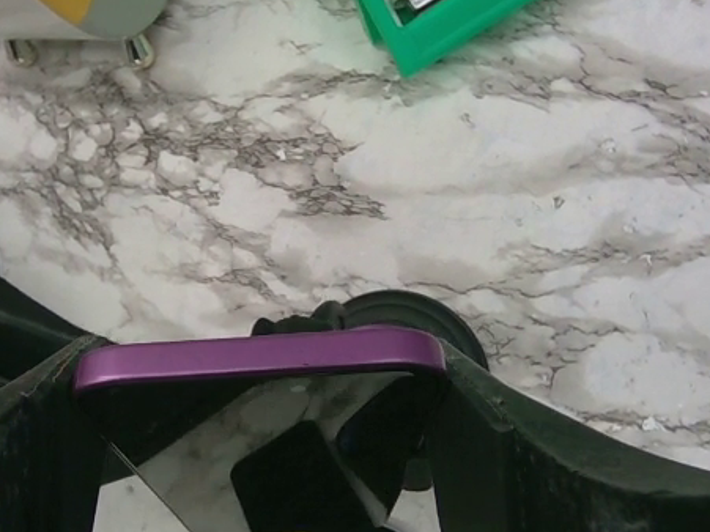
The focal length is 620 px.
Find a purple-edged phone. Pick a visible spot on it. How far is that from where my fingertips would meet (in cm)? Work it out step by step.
Where the fingertips would meet: at (263, 354), depth ≈ 14.9 cm
Purple-edged phone: at (229, 425), depth ≈ 12.2 cm
Forward = object depth − fingertip depth = 12.2 − 14.9 = -2.7 cm
Right of the fingertips ≈ -0.6 cm
Down from the fingertips ≈ 1.0 cm
Straight-line distance = √(forward² + right² + down²) = √((-2.7)² + (-0.6)² + 1.0²) = 2.9 cm
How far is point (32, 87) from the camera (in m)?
0.538
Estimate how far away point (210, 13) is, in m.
0.494
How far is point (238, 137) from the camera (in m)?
0.453
